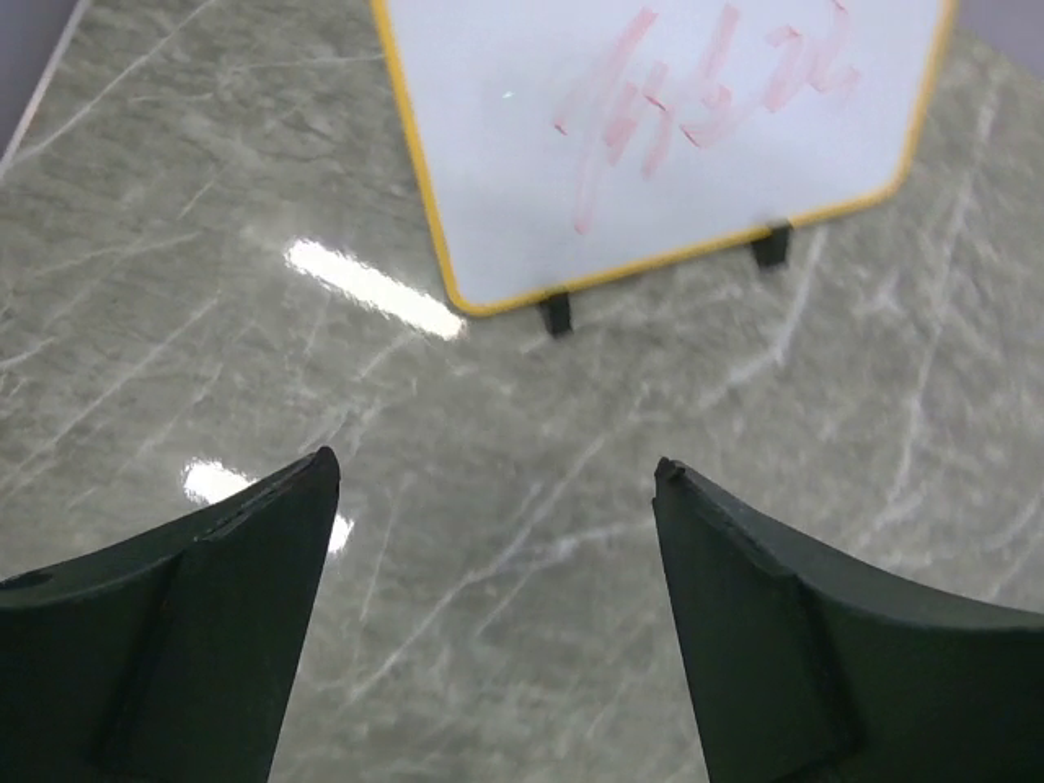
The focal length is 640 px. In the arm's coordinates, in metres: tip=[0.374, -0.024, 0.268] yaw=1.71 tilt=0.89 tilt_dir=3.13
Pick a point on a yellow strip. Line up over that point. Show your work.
Yellow strip: pixel (385, 28)
Going straight down, the gripper lands at: (436, 419)
Offset right in the image ≈ -0.031 m
Offset up in the image ≈ 0.174 m
Image right, in the arm's axes = (cos(yaw), sin(yaw)) = (cos(1.71), sin(1.71)) = (-0.139, 0.990)
Image up, in the arm's axes = (-sin(yaw), cos(yaw)) = (-0.990, -0.139)
Move = offset right × image right + offset up × image up = -0.031 × (-0.139, 0.990) + 0.174 × (-0.990, -0.139) = (-0.168, -0.055) m
Target = tip + move = (0.374, -0.024) + (-0.168, -0.055) = (0.206, -0.079) m
Length of the move = √((-0.168)² + (-0.055)²) = 0.177 m
Already lined up (within 0.02 m)? 0.177 ≥ 0.02, so no
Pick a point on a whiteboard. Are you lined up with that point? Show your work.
Whiteboard: pixel (596, 139)
Going straight down, the gripper lands at: (436, 419)
Offset right in the image ≈ 0.076 m
Offset up in the image ≈ 0.150 m
Image right, in the arm's axes = (cos(yaw), sin(yaw)) = (cos(1.71), sin(1.71)) = (-0.139, 0.990)
Image up, in the arm's axes = (-sin(yaw), cos(yaw)) = (-0.990, -0.139)
Move = offset right × image right + offset up × image up = 0.076 × (-0.139, 0.990) + 0.150 × (-0.990, -0.139) = (-0.159, 0.054) m
Target = tip + move = (0.374, -0.024) + (-0.159, 0.054) = (0.215, 0.030) m
Length of the move = √((-0.159)² + 0.054²) = 0.168 m
Lined up (within 0.02 m)? 0.168 ≥ 0.02, so no
